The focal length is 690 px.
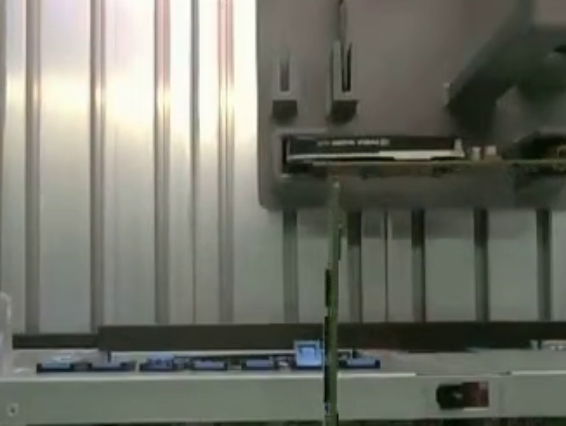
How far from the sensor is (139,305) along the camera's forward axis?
420 millimetres

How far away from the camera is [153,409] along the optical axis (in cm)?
24.7

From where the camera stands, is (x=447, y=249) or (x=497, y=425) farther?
(x=447, y=249)

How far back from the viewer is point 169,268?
0.423 metres

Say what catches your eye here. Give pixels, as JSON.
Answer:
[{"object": "ram", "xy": [330, 359]}]

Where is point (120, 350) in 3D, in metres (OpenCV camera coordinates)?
(-0.096, 0.081, 0.399)

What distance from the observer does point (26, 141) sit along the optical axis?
43.3 centimetres

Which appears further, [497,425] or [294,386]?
[497,425]

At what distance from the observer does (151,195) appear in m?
0.430

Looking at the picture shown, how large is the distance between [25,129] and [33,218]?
0.182 feet

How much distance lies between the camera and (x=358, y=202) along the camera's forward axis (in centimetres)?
42.7

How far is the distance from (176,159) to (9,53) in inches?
4.85

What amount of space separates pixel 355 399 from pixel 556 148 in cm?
20.4

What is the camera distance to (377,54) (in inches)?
16.96

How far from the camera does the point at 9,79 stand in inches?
17.27

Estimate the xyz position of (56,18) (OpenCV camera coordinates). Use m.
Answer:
(-0.141, -0.120, 0.445)

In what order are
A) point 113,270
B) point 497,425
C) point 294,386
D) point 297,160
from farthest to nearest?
1. point 113,270
2. point 497,425
3. point 297,160
4. point 294,386

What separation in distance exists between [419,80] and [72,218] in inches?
9.04
